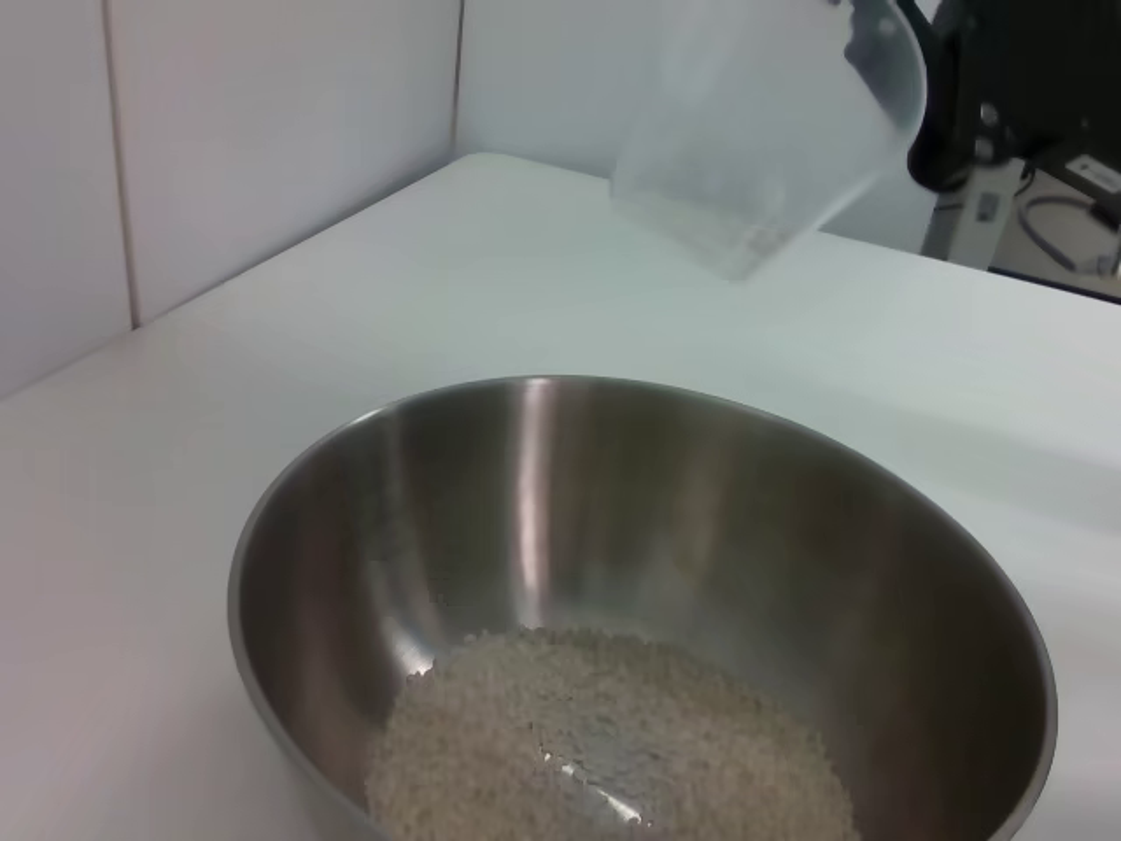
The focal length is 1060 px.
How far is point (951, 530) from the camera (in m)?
0.33
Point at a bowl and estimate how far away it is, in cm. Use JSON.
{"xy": [703, 524], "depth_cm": 38.7}
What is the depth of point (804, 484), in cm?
36.7
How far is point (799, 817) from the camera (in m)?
0.33
